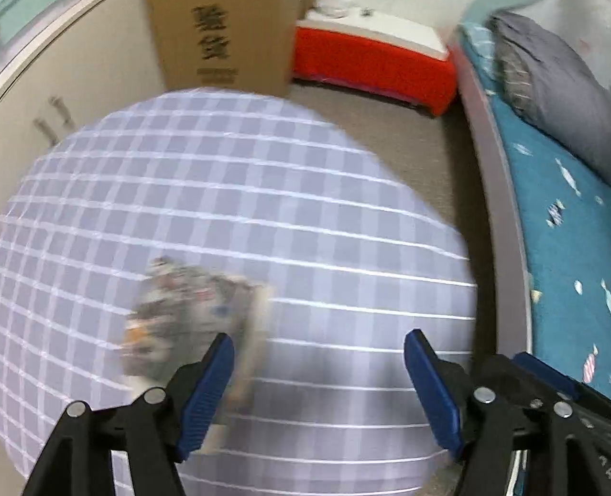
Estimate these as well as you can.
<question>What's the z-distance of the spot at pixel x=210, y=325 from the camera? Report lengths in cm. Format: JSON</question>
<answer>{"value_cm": 21.3}</answer>
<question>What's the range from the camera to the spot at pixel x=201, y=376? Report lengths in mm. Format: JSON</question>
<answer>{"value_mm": 90}</answer>
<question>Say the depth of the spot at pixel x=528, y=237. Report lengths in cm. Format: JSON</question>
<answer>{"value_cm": 64.7}</answer>
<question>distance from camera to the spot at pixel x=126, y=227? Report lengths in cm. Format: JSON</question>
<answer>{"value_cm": 25.0}</answer>
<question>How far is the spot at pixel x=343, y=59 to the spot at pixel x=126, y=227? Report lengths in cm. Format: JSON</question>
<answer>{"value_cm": 124.7}</answer>
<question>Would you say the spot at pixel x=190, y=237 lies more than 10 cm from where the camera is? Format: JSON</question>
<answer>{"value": true}</answer>
